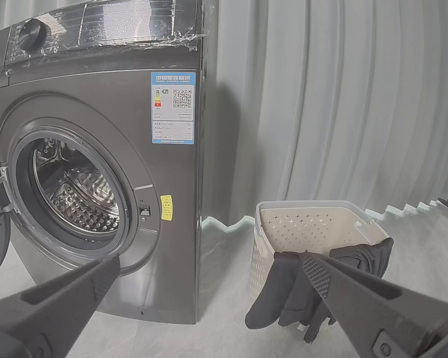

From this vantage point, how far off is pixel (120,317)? 21.4 in or so.
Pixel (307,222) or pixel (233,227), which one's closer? Pixel (307,222) is in front.
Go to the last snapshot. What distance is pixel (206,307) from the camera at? That's 25.1 in.
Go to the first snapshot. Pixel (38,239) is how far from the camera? 15.8 in, roughly.
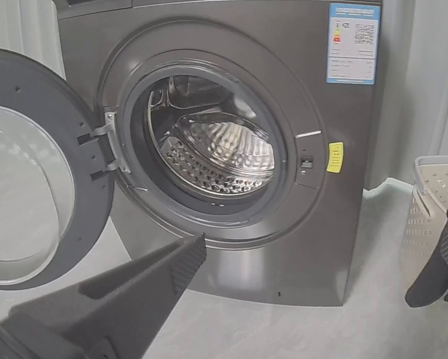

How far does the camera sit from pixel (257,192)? Around 21.6 in.
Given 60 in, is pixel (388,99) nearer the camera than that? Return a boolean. true
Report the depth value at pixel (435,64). Around 23.9 in.
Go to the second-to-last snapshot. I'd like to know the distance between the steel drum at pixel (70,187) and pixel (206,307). They're about 26.4 in apart.
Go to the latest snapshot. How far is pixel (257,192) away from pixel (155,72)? I'd say 12.1 in.
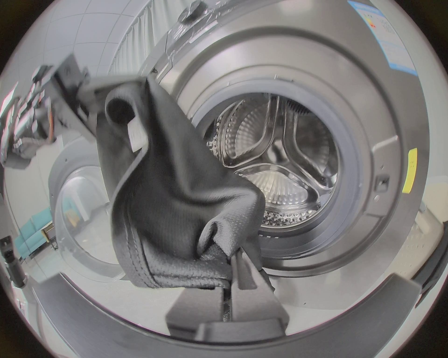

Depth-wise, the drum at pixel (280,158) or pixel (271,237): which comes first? I'd say pixel (271,237).
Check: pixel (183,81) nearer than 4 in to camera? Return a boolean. false
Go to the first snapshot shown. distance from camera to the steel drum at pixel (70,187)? Depth: 24.6 in.
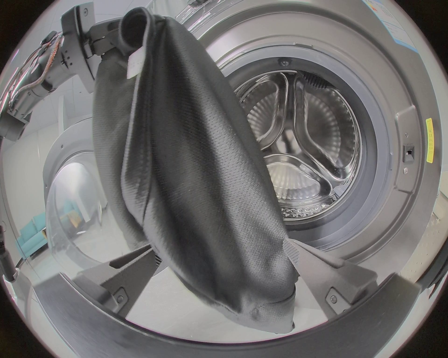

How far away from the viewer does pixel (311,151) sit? The camera is 13.5 in from pixel (311,151).
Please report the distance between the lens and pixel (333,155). Depth: 12.3 in.
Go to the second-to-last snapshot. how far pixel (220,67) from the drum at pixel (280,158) Just about 14.1 in.
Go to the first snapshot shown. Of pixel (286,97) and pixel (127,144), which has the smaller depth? Pixel (127,144) is nearer the lens.
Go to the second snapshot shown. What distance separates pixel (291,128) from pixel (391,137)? Around 27.4 in, point to point.
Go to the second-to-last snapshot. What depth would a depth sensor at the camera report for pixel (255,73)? Depth: 4.9 in.
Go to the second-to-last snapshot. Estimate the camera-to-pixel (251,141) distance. The depth is 18.0 in.
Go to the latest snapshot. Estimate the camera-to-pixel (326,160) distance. 12.9 in or so.
